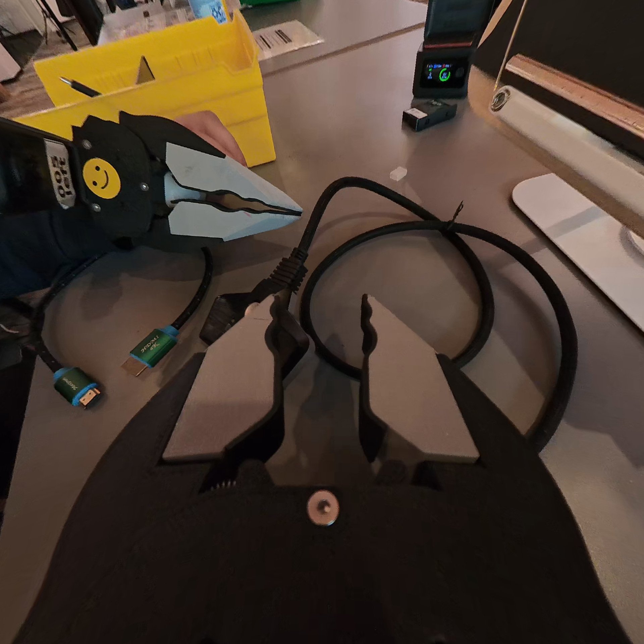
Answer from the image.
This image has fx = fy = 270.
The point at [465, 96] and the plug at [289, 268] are 38.9 centimetres apart.
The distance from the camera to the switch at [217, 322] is 19.6 centimetres.
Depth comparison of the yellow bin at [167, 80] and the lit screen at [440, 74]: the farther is the lit screen.
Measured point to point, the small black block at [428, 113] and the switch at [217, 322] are 35.8 centimetres apart.
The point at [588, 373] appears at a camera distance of 16.8 centimetres.
